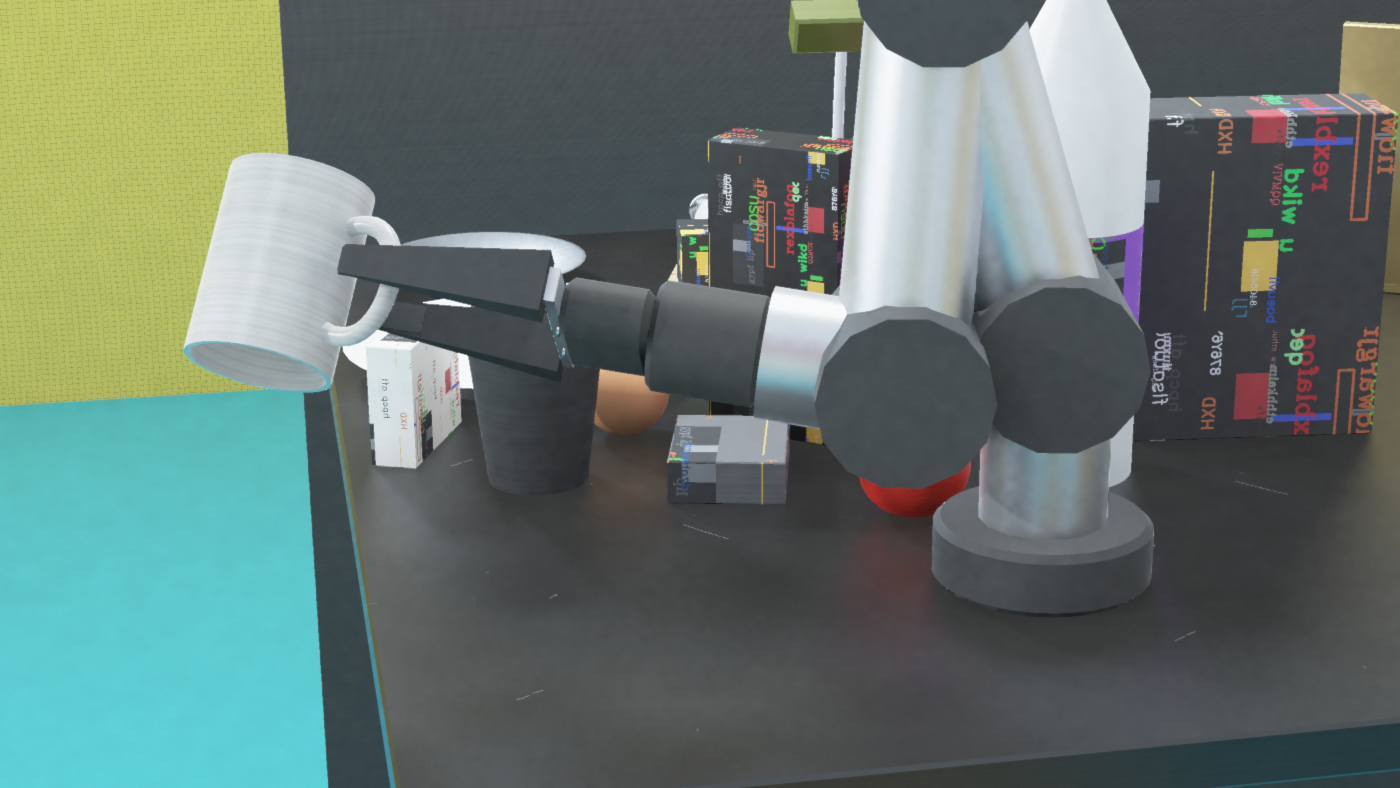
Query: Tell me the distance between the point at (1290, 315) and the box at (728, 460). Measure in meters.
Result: 0.37
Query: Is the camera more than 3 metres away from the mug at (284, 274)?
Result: nope
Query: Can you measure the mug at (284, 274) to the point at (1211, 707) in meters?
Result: 0.51
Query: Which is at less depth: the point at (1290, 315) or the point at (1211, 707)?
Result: point at (1211, 707)
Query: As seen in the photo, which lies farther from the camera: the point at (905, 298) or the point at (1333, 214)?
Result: point at (1333, 214)
